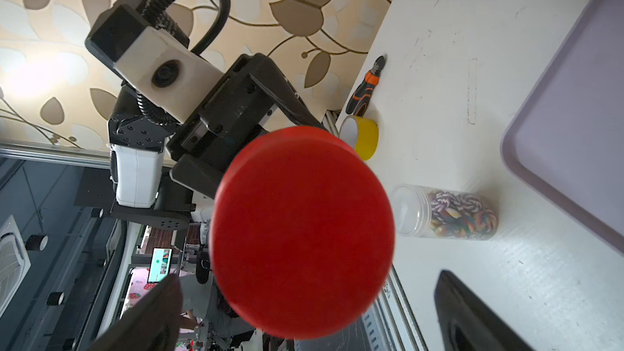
The gripper should point straight at the lid at pixel <301, 229>. How far must it move in each in-plane direction, in mm? Positive means right and up. -> (-1, +15)
What advance is still needed to bring the fingertips level with the lid at pixel <301, 229>, in mm? -> 11
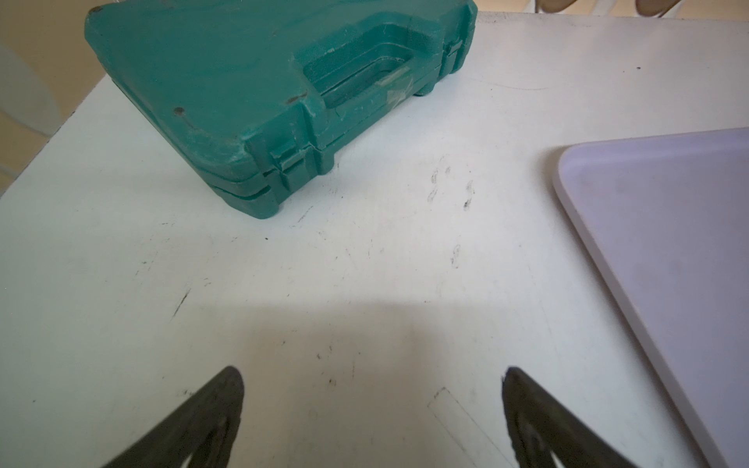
The gripper should point straight at the closed green plastic tool case at pixel <260, 92>. How far must it move in each in-plane direction, in mm? Count right and up as positive. -> (-62, +87)
What advance is still needed to bring the fingertips level with the closed green plastic tool case at pixel <260, 92>, in mm? -> 98
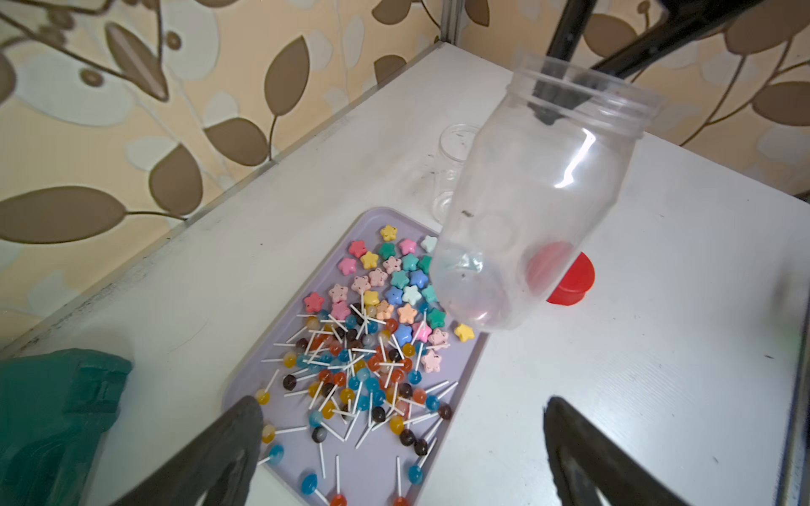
What advance is still needed to bring the fingertips level with the candies at pixel <372, 342>, in mm? -> 188
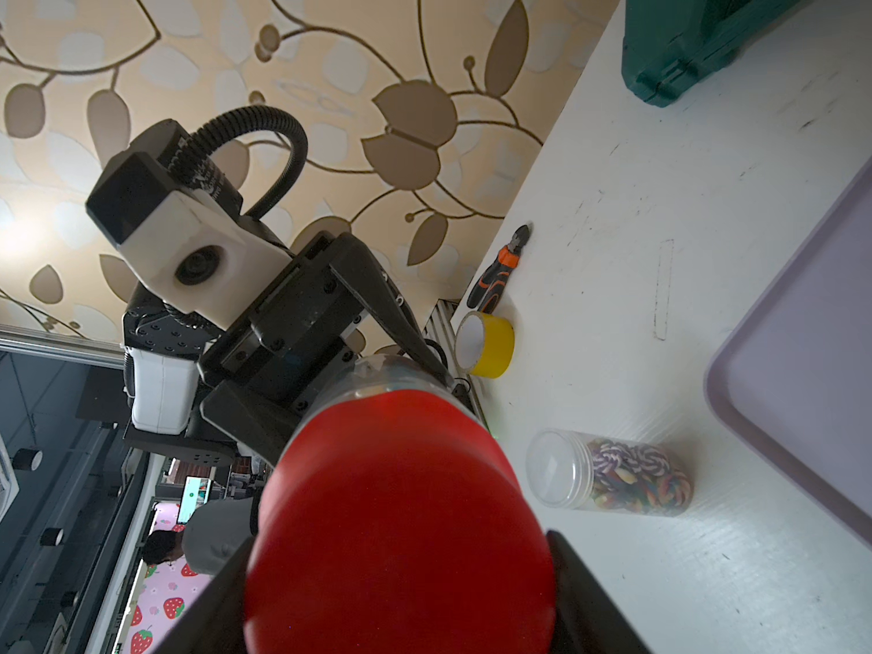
What advance is still needed to bring the fingertips level with the small capped jar at pixel <616, 475>, in mm? -> 151
